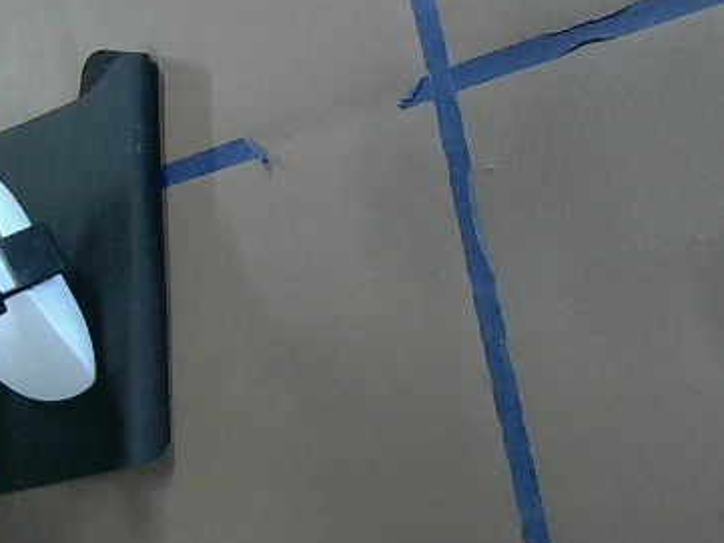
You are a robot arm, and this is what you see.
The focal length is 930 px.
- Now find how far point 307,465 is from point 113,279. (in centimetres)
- 11.7 cm
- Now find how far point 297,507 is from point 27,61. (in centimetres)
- 24.4 cm
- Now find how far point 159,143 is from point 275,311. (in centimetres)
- 9.3 cm
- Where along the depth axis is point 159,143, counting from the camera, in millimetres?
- 412 mm
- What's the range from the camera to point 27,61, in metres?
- 0.450 m
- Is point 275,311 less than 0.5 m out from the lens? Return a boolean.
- true
